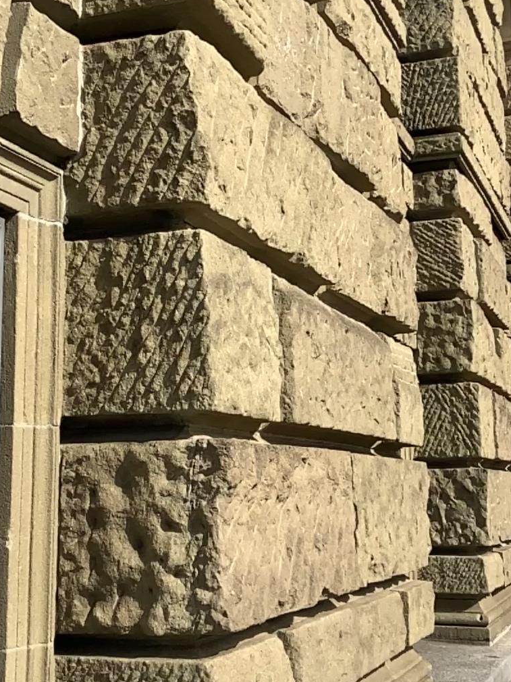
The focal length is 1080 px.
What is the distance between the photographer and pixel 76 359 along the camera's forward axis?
259cm

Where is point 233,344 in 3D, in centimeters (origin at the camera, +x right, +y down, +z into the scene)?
(-6, 1, 272)

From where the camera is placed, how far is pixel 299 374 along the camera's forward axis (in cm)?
315

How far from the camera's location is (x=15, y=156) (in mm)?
2545

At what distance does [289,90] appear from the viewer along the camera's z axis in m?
3.43

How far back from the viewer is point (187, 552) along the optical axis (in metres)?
2.47

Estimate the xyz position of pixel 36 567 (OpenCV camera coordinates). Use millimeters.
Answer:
(-510, 526, 2529)

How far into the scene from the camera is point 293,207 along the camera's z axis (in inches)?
130

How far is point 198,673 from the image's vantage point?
2.44 m

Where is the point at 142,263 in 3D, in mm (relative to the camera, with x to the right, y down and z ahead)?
(-273, -187, 2609)

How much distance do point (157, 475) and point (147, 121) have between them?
86 cm

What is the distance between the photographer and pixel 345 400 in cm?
357

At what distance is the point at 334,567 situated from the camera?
331 cm
